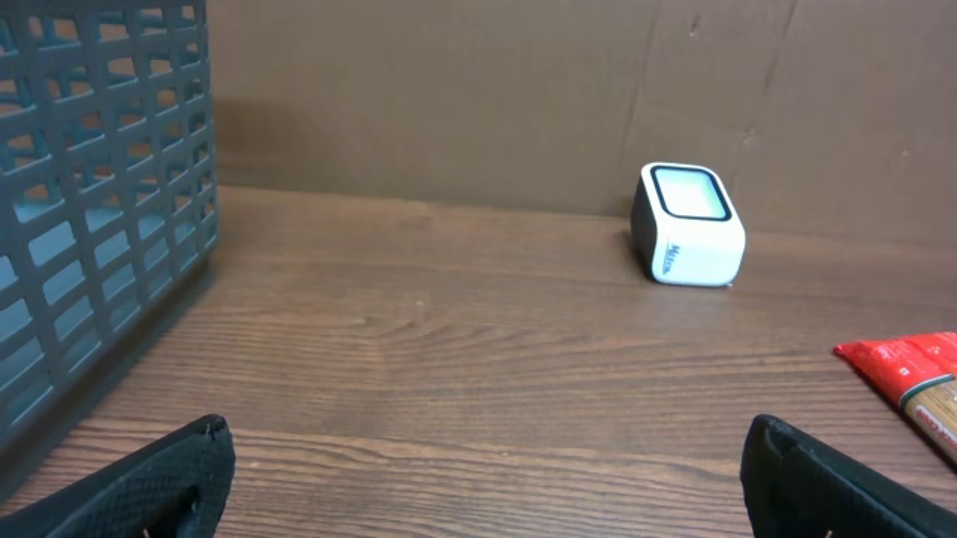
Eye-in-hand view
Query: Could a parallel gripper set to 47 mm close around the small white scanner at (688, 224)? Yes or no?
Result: No.
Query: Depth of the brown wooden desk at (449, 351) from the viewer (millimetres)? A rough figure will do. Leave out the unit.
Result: 370
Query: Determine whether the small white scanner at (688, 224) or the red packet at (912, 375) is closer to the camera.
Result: red packet
